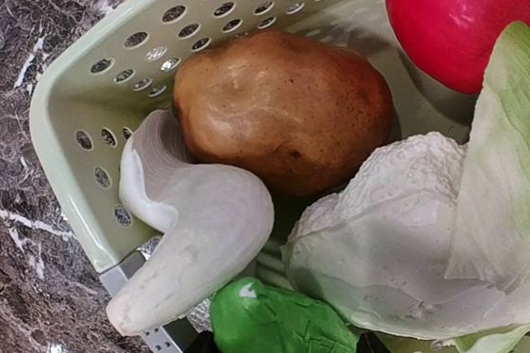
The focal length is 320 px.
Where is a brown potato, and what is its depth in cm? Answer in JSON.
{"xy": [292, 108], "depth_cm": 10.6}
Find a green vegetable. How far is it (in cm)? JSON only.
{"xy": [286, 345], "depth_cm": 8.3}
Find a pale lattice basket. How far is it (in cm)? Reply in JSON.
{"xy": [95, 94], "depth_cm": 9.8}
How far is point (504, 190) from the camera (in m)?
0.066
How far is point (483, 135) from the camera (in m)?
0.070
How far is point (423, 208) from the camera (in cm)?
7.8
